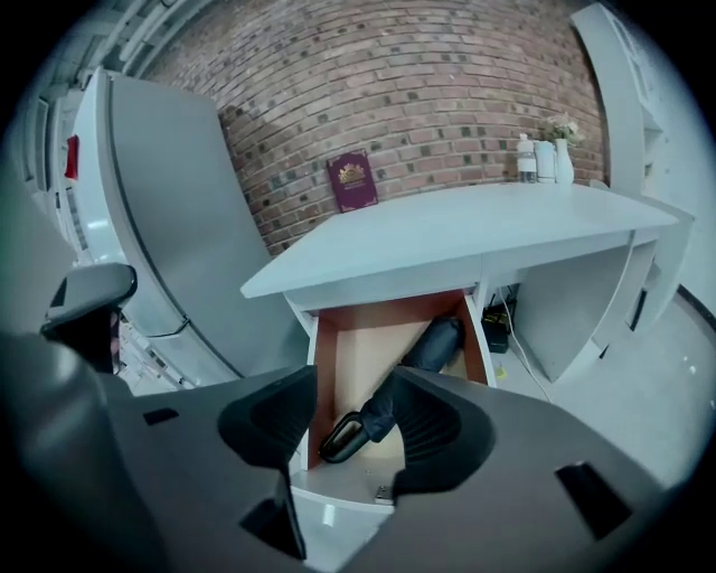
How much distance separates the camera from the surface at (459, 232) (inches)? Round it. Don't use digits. seven inches
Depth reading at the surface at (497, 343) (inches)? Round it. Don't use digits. twenty-six inches
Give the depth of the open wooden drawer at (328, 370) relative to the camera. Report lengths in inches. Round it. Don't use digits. thirteen inches
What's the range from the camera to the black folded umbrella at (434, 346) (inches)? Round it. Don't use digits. eleven inches
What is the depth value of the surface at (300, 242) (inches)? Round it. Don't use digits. fifteen inches
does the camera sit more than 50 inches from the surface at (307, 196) no
